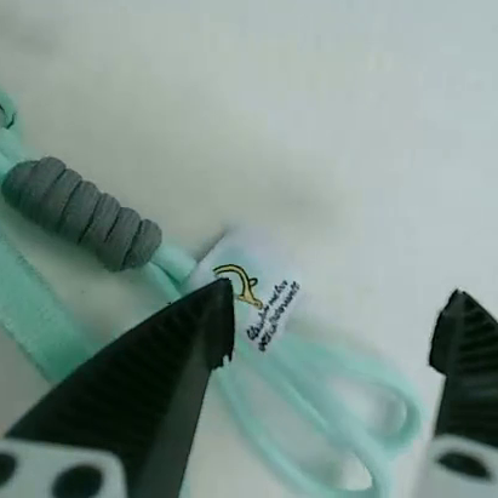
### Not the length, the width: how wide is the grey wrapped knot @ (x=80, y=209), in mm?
Approx. 17 millimeters.

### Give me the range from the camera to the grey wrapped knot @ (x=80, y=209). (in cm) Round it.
Approx. 15 centimeters.

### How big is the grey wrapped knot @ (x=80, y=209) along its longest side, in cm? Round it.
Approx. 5 centimeters.

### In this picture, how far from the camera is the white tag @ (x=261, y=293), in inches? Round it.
Approx. 7 inches.

